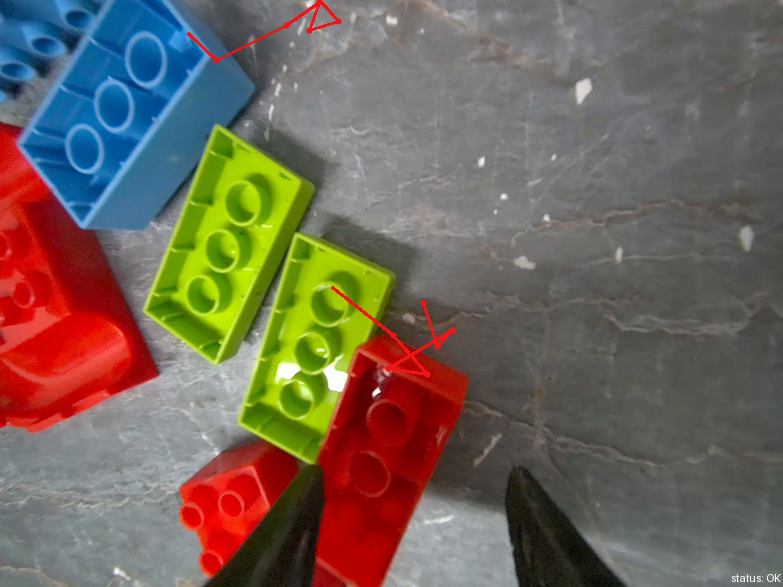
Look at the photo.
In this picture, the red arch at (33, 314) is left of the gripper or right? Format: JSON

{"estimate": "left"}

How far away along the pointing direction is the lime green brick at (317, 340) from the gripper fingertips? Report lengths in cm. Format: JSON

{"estimate_cm": 2.7}

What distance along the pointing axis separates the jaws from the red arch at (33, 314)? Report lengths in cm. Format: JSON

{"estimate_cm": 3.7}

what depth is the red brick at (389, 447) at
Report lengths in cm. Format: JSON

{"estimate_cm": 9.0}

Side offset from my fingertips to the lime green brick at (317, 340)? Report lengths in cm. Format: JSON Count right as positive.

{"right_cm": -3.1}

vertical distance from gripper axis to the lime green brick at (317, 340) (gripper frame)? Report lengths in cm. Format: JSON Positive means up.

{"up_cm": 2.7}

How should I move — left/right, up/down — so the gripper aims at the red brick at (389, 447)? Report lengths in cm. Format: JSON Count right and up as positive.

{"right_cm": -0.6, "up_cm": 1.1}

